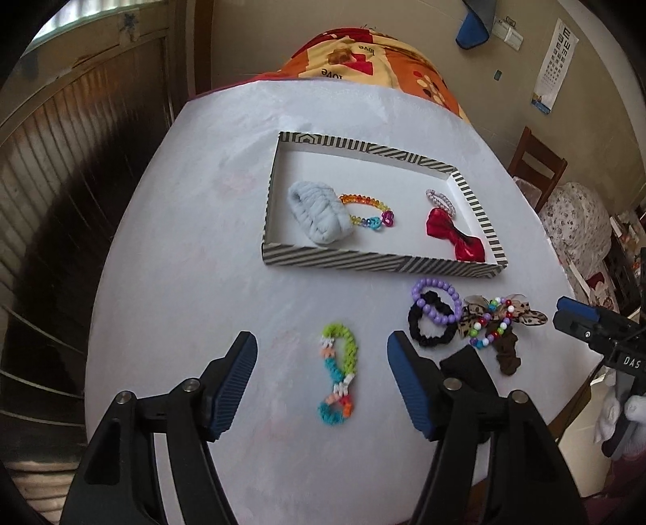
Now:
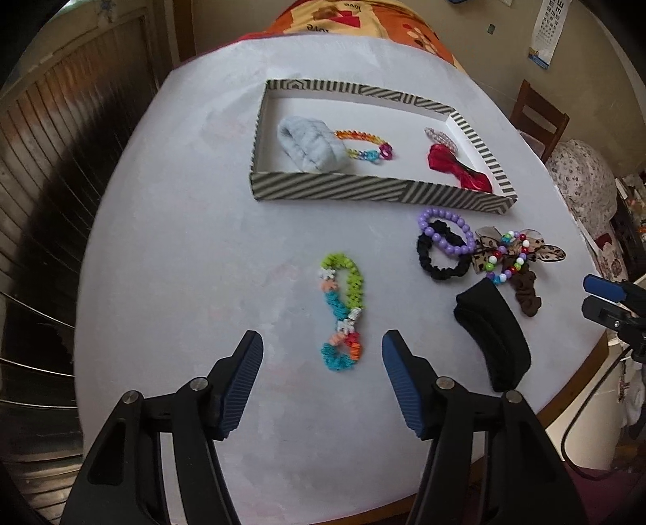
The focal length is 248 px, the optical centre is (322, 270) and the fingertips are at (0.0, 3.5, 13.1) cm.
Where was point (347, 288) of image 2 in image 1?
[344, 355]
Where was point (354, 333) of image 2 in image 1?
[347, 395]
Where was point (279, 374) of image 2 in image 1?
[279, 426]
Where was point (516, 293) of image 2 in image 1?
[497, 355]
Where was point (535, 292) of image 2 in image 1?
[515, 353]
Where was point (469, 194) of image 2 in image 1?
[462, 265]
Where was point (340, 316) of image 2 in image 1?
[337, 380]
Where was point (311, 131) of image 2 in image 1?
[320, 200]
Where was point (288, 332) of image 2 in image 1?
[290, 391]
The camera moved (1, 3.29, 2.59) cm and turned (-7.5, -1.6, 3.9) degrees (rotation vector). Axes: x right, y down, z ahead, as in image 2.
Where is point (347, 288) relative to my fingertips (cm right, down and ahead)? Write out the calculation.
In image 1: (344, 355)
Lens distortion: too large to triangulate
Depth by eye ≈ 20.3 cm
Right of the camera = (x - centre x) × depth / focal length = (347 - 322) × 20.3 / 248 = 2.0 cm
Down from the camera = (y - centre y) × depth / focal length = (288 - 270) × 20.3 / 248 = 1.5 cm
Offset = (right, down, depth) - fingertips = (2.0, 1.5, 20.3) - (0.0, 3.5, 13.1) = (2.0, -2.0, 7.2) cm
Would the fingertips close on that exact spot? no
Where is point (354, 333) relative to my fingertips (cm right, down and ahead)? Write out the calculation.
In image 1: (347, 395)
Lens distortion: too large to triangulate
Depth by eye ≈ 18.1 cm
Right of the camera = (x - centre x) × depth / focal length = (354 - 322) × 18.1 / 248 = 2.3 cm
Down from the camera = (y - centre y) × depth / focal length = (333 - 270) × 18.1 / 248 = 4.6 cm
Offset = (right, down, depth) - fingertips = (2.3, 4.6, 18.1) - (0.0, 3.5, 13.1) = (2.3, 1.1, 5.0) cm
Would the fingertips close on that exact spot? no
